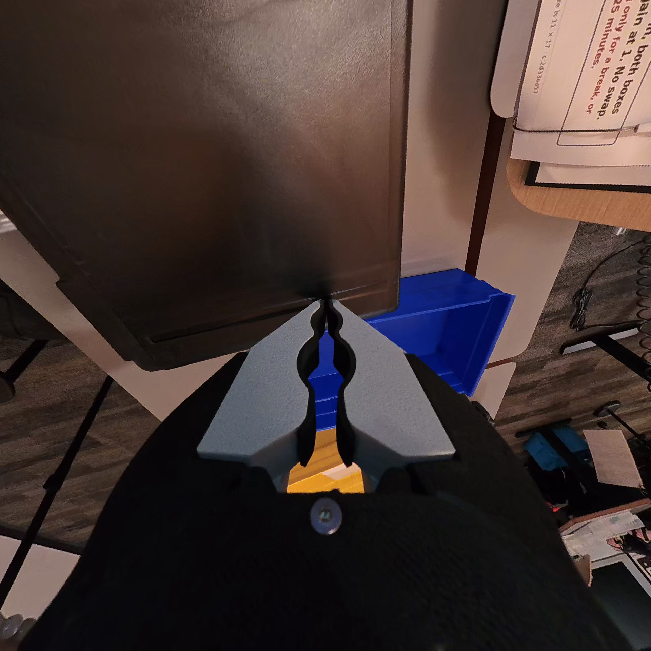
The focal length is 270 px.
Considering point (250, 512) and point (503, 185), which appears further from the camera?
point (503, 185)

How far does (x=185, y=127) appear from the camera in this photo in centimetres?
9.5

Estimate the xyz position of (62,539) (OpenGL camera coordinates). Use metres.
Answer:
(-2.207, -1.798, -2.290)

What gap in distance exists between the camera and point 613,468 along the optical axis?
231.0cm

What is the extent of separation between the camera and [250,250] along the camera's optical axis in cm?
12.7

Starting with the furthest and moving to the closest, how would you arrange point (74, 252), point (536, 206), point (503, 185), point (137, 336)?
point (503, 185), point (536, 206), point (137, 336), point (74, 252)

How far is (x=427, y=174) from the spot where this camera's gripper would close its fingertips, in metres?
0.273

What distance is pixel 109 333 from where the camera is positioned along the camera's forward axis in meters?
0.139

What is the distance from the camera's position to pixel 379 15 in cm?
8.9

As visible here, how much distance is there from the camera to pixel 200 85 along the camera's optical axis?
0.294 feet

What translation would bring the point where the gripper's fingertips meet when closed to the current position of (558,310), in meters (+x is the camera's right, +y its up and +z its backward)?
(1.406, 0.076, -1.493)

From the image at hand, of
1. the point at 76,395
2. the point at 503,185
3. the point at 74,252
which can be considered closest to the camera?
the point at 74,252

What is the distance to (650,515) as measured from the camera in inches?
89.72

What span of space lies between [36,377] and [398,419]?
182.2cm

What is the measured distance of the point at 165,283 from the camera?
128mm

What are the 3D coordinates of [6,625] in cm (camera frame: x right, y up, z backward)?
(-48.1, -45.2, -41.2)

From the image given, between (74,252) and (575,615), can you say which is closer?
(575,615)

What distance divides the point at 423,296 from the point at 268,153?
0.297 meters

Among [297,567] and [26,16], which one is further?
[26,16]

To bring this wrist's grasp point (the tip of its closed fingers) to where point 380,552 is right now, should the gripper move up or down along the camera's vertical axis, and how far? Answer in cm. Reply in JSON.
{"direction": "down", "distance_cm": 5.2}

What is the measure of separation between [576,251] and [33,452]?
124.87 inches

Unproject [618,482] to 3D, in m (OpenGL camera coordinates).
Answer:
(2.429, -1.304, -2.266)

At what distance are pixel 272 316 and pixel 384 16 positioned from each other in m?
0.125

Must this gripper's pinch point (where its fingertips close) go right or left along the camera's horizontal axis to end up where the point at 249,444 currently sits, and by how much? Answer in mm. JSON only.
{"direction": "left", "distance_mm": 18}

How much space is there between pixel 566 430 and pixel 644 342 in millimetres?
1104

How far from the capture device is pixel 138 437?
1.673m

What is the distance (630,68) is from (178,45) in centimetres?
26.3
